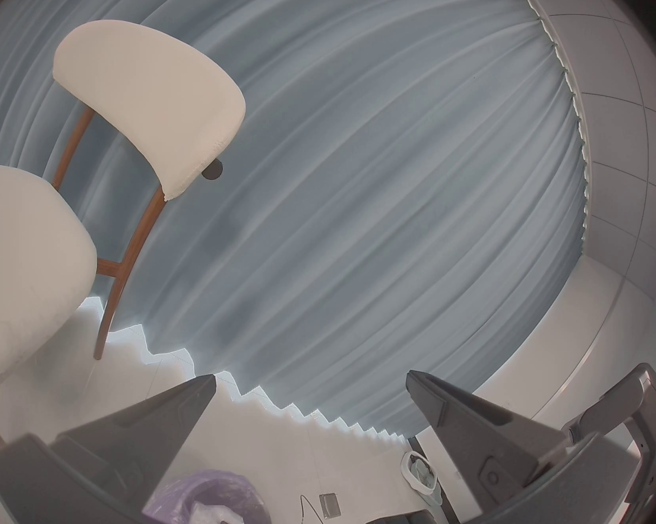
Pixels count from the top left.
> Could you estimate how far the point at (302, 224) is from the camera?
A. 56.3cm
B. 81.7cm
A
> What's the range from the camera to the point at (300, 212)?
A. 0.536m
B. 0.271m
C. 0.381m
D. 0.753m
A
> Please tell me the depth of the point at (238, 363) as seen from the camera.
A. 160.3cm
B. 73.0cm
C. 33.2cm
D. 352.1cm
B
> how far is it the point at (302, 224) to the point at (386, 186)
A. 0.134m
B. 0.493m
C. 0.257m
C
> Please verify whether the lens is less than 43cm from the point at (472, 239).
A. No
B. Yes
A
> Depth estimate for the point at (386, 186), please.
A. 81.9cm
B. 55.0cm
B
